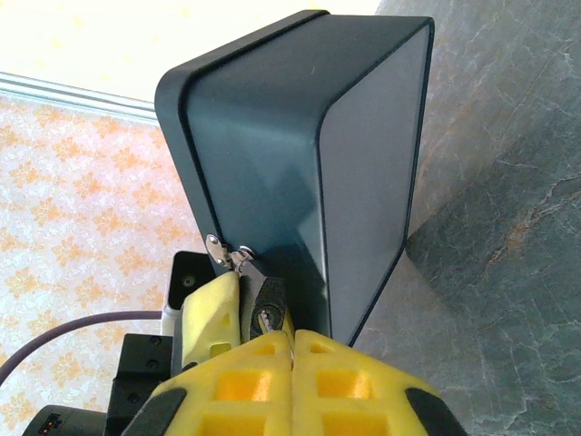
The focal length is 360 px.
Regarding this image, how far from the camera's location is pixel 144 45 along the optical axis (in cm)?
62.4

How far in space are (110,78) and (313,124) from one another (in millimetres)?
764

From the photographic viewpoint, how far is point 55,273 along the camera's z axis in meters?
0.689

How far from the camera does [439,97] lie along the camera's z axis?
26.6 centimetres

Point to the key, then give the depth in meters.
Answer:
[264,320], 0.138 meters

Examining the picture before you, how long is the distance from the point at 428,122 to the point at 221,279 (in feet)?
0.689

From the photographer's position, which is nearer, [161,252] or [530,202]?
[530,202]

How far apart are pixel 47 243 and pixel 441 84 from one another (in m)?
0.759

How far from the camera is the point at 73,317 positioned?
67.5 centimetres

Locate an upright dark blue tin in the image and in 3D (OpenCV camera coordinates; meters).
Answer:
[272, 145], at (-0.007, -0.023, 0.120)

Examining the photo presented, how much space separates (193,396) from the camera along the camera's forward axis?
62 mm

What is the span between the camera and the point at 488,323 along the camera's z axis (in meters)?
0.178

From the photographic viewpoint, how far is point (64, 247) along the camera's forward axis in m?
0.705

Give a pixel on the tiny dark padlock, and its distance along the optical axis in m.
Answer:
(269,296), 0.139 m

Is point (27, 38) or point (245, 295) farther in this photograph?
point (27, 38)

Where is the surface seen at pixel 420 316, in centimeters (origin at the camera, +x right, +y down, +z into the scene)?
(8.7, 7.0, 24.3)

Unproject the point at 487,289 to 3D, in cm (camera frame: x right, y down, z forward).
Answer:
(10.0, 3.9, 18.4)

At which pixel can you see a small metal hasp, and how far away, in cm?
(225, 252), 17.9 cm

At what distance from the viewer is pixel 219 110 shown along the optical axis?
0.419ft

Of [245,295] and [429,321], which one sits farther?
[429,321]

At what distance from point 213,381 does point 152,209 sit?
0.748 metres
